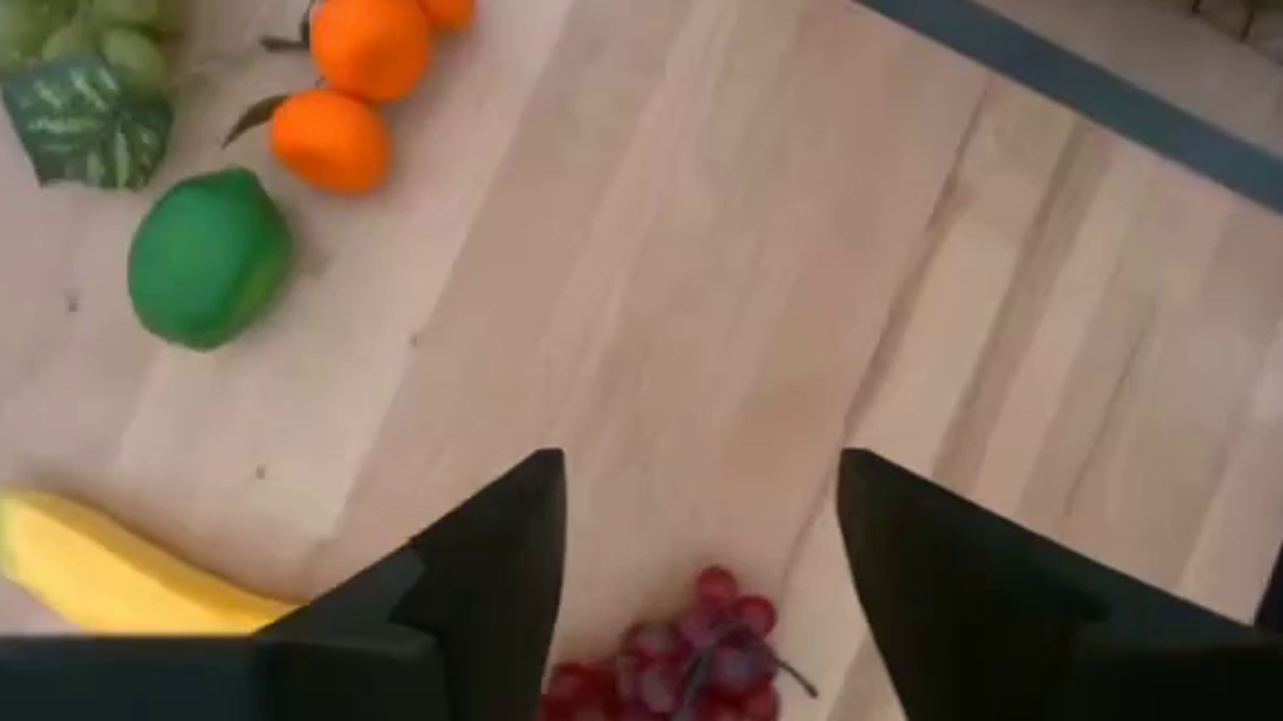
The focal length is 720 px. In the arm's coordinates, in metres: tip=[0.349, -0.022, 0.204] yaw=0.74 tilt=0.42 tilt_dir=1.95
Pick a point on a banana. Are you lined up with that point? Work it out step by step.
Banana: pixel (121, 570)
Going straight down, the gripper lands at: (589, 417)
Offset right in the image: about -0.177 m
Offset up in the image: about -0.054 m
Image right, in the arm's axes = (cos(yaw), sin(yaw)) = (cos(0.74), sin(0.74)) = (0.738, 0.674)
Image up, in the arm's axes = (-sin(yaw), cos(yaw)) = (-0.674, 0.738)
Move = offset right * image right + offset up * image up = -0.177 * (0.738, 0.674) + (-0.054) * (-0.674, 0.738) = (-0.094, -0.159) m
Target = tip + move = (0.349, -0.022) + (-0.094, -0.159) = (0.255, -0.181) m
Length of the move = sqrt((-0.094)^2 + (-0.159)^2) = 0.185 m
Lined up (within 0.02 m)? 0.185 >= 0.02, so no
